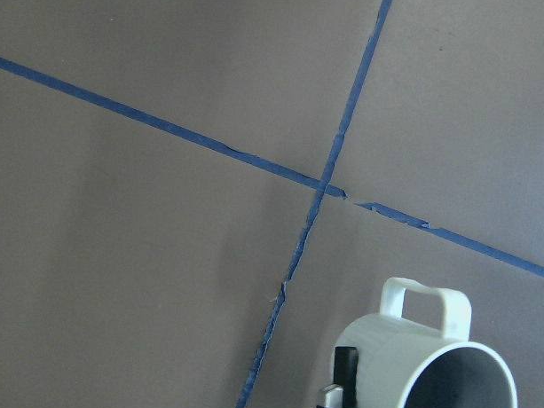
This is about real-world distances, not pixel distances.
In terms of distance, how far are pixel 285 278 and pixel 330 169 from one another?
12.3 centimetres

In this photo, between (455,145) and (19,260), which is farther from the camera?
(455,145)

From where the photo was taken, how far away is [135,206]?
40.6cm

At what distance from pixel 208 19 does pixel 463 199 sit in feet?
1.075

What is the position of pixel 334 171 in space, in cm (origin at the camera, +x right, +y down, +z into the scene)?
(6.5, -3.4, 43.2)

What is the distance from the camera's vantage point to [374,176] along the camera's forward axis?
17.20 inches

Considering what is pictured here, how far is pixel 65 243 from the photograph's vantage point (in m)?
0.398

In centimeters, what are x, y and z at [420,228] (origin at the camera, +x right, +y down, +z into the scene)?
(16.0, 2.6, 44.4)

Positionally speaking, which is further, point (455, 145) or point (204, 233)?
point (455, 145)

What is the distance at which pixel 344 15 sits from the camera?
0.432 meters

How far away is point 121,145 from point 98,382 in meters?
0.234

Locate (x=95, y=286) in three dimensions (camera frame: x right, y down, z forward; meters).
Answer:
(-0.172, 0.080, 0.401)

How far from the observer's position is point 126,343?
0.405m

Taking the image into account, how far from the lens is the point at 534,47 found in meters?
0.460

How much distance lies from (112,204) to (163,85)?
12.7 centimetres

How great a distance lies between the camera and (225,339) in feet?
1.370

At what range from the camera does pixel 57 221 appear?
39.7 centimetres

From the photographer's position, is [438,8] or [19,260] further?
[438,8]

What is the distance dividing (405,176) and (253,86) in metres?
0.186

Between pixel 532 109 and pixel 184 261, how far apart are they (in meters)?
0.416

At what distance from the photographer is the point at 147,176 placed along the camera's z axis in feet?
1.337
